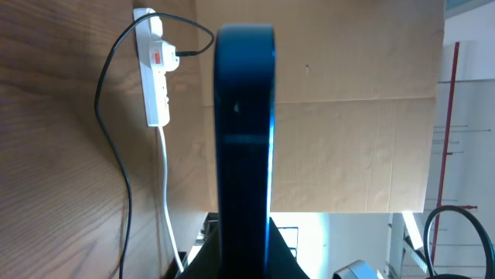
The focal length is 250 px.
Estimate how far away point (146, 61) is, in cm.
43.2
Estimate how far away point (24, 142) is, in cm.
22.5
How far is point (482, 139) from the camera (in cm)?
290.6
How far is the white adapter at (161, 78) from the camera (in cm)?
44.2
